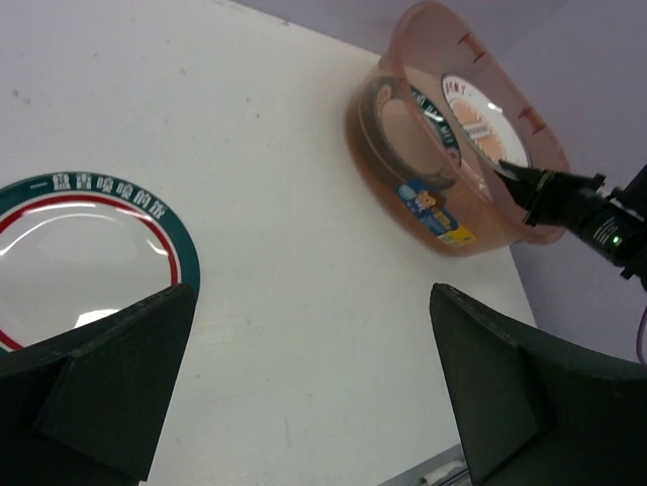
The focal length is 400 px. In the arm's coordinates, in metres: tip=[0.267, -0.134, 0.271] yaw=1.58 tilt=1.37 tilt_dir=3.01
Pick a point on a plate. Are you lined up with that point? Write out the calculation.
Plate: at (93, 243)
Where the gripper would land if it went straight down: (151, 375)
Offset right in the picture ~ -0.074 m
Offset up in the picture ~ 0.112 m
Picture right, in the arm's axes = (cos(yaw), sin(yaw)) = (cos(1.58), sin(1.58)) = (-0.009, 1.000)
Picture up, in the arm's axes = (-sin(yaw), cos(yaw)) = (-1.000, -0.009)
Move = offset right * picture right + offset up * picture up = -0.074 * (-0.009, 1.000) + 0.112 * (-1.000, -0.009) = (-0.111, -0.075) m
Target = tip + move = (0.267, -0.134) + (-0.111, -0.075) = (0.156, -0.209) m
Distance to move = sqrt((-0.111)**2 + (-0.075)**2) = 0.134 m
Lined up (within 0.02 m)? 0.134 >= 0.02, so no
